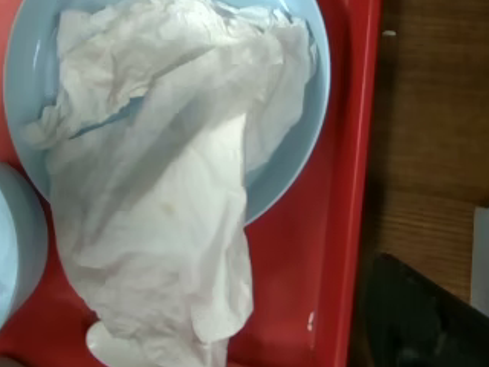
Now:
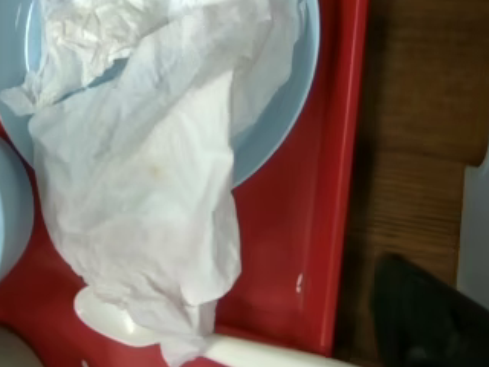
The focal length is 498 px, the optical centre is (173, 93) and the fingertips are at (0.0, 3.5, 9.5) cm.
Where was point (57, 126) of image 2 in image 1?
[73, 161]
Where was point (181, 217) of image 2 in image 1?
[194, 255]
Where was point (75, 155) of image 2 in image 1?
[90, 190]
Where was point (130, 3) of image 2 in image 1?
[146, 43]
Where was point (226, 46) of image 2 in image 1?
[240, 88]
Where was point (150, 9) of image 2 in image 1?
[165, 50]
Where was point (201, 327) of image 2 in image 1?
[213, 365]
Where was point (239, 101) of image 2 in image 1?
[251, 141]
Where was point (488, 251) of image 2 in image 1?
out of view
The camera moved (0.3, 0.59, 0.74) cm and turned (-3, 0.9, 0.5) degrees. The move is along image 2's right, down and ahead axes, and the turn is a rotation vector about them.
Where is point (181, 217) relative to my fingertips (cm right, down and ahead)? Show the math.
In image 1: (194, 255)
Lens distortion: small
Without the rotation = (194, 255) rotated by (3, -0.9, -0.5) degrees = (187, 226)
Shift in y = 226 - 217 = 9 px, too small to triangulate
Depth by eye: about 22.4 cm
Right of the camera = (x - centre x) * depth / focal length = (181 - 173) * 22.4 / 498 = 0.4 cm
Down from the camera = (y - centre y) * depth / focal length = (217 - 93) * 22.4 / 498 = 5.6 cm
Offset = (right, down, depth) - fingertips = (0.4, 5.6, 22.4) - (0.0, 3.5, 9.5) = (0.4, 2.1, 12.9) cm
If I closed now, would that point be between the fingertips? no
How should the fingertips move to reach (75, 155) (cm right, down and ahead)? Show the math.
In image 1: (90, 190)
Lens distortion: small
Without the rotation = (90, 190) rotated by (3, -0.9, -0.5) degrees = (83, 164)
Shift in y = 164 - 155 = 9 px, too small to triangulate
Depth by eye: about 26.1 cm
Right of the camera = (x - centre x) * depth / focal length = (75 - 173) * 26.1 / 498 = -5.1 cm
Down from the camera = (y - centre y) * depth / focal length = (155 - 93) * 26.1 / 498 = 3.2 cm
Offset = (right, down, depth) - fingertips = (-5.1, 3.2, 26.1) - (0.0, 3.5, 9.5) = (-5.1, -0.3, 16.6) cm
If I closed now, would that point be between the fingertips? no
